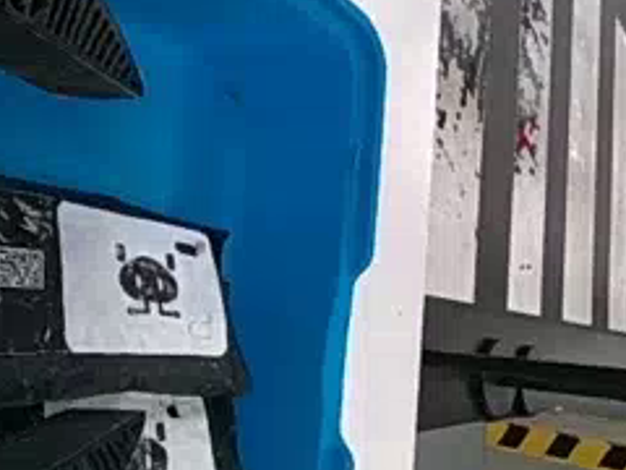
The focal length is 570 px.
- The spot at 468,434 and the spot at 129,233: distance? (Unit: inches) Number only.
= 83
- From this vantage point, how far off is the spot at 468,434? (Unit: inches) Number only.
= 82
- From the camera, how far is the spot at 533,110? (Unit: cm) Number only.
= 269
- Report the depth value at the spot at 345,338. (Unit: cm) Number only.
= 27
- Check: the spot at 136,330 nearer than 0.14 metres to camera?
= no
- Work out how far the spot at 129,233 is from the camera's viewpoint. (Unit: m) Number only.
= 0.22
